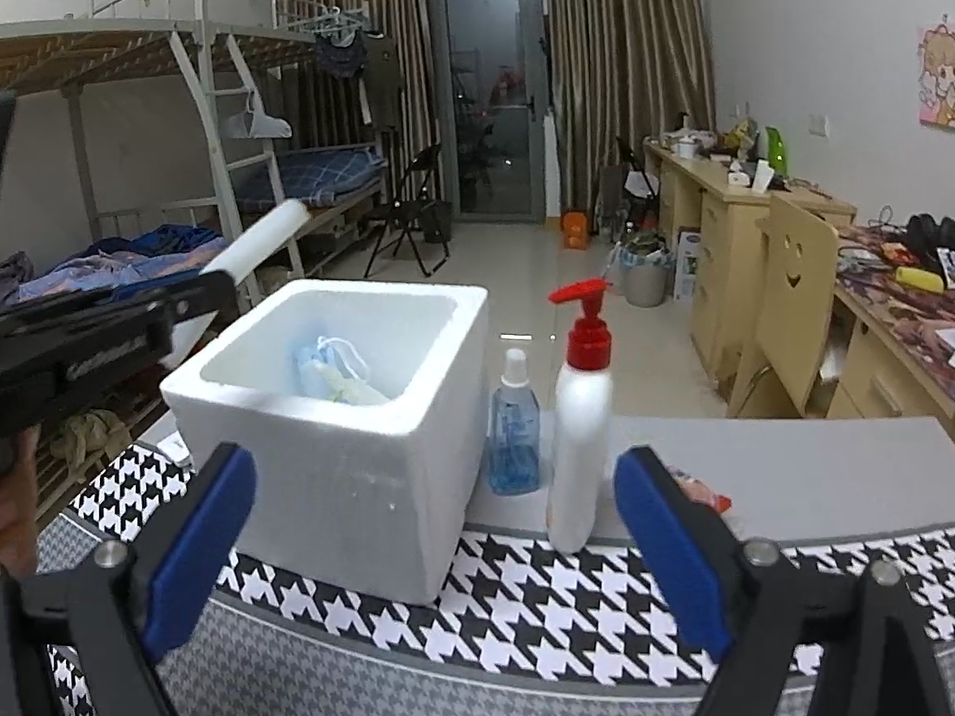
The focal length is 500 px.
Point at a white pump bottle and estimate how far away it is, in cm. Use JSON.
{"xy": [583, 436], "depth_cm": 28.4}
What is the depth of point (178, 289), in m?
0.19
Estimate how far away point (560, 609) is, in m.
0.28
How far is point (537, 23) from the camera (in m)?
3.24
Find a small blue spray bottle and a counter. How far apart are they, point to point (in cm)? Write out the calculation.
Small blue spray bottle: pixel (516, 436), depth ≈ 37.1 cm
Counter: pixel (799, 476), depth ≈ 34.6 cm
Gap in the image plane ≈ 27.4 cm
Depth gap = 37.1 − 34.6 = 2.5 cm
Distance = √(gap in the image plane² + depth gap²) = √(27.4² + 2.5²) = 27.5 cm
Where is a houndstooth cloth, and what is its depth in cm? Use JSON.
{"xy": [514, 606], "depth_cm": 29.2}
